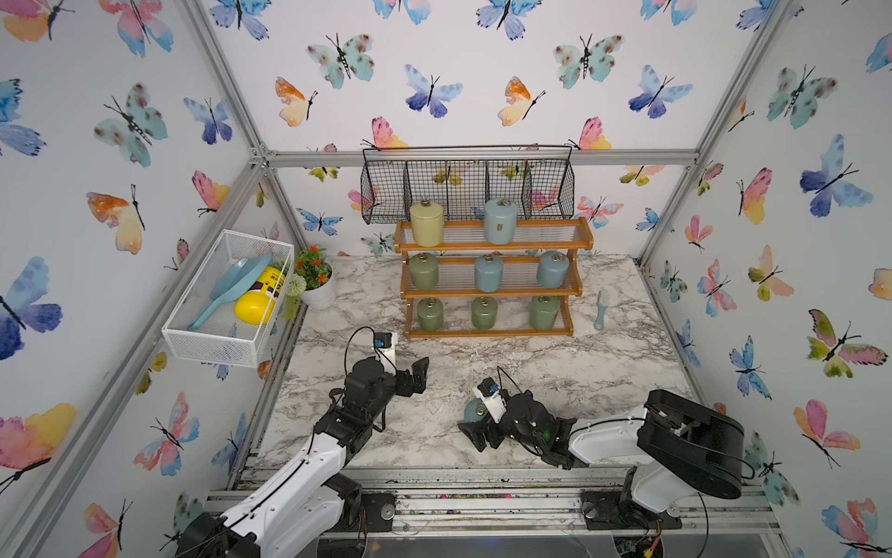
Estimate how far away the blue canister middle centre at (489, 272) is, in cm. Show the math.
Physical size ≈ 10.5 cm
Edge pixels: (489, 253), (489, 292)
Apparent size = 292 - 253 = 39 px
Focal length ≈ 350 px
Distance from the camera = focal length · physical size / apparent size = 350 · 10.5 / 39 = 94.2 cm
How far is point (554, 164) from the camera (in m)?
0.95
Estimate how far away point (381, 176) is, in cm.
97.6
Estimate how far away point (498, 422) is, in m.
0.76
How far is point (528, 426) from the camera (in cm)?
66.7
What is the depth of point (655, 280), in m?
1.23
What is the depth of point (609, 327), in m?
1.06
